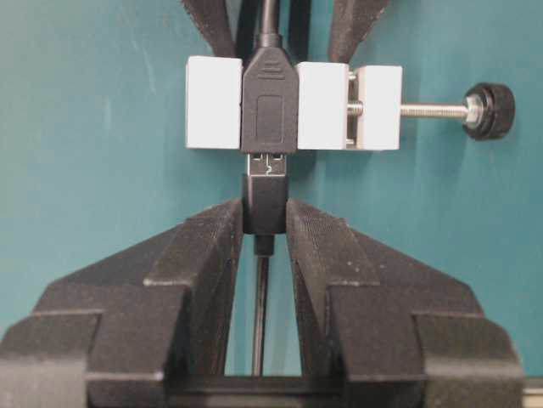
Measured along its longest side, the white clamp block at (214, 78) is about 2.7 cm.
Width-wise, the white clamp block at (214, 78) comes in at 1.6 cm.
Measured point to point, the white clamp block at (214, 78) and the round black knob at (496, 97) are 8.7 cm apart.
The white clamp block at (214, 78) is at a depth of 16.2 cm.
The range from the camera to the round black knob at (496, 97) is 17.0 cm.
